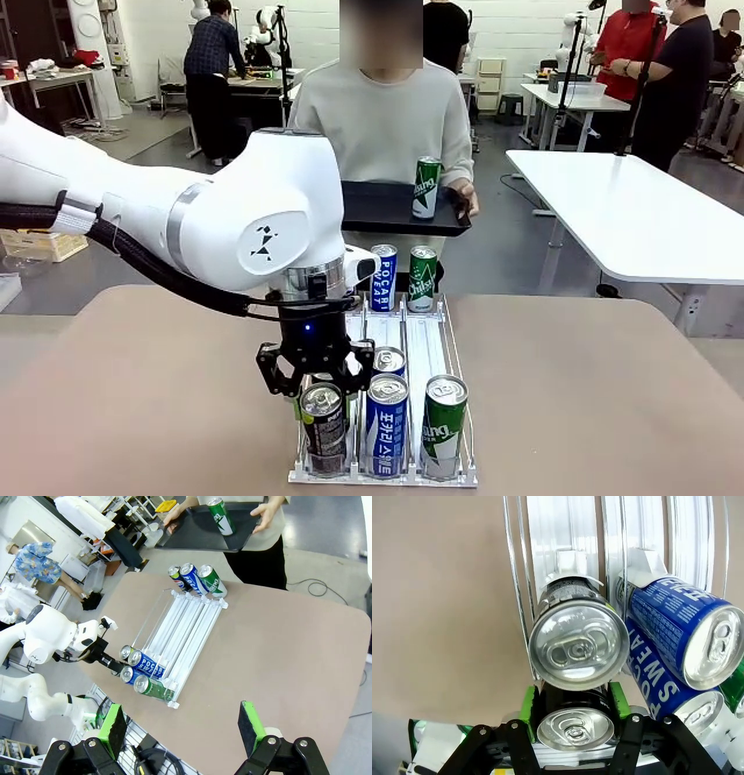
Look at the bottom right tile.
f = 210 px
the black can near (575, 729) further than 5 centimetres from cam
yes

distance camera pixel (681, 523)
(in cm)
17.8 centimetres

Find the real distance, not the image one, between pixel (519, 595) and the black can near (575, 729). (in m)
0.150 metres

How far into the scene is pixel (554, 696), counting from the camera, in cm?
12.6 centimetres

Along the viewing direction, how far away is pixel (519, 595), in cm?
21.8 centimetres

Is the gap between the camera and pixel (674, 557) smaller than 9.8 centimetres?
no

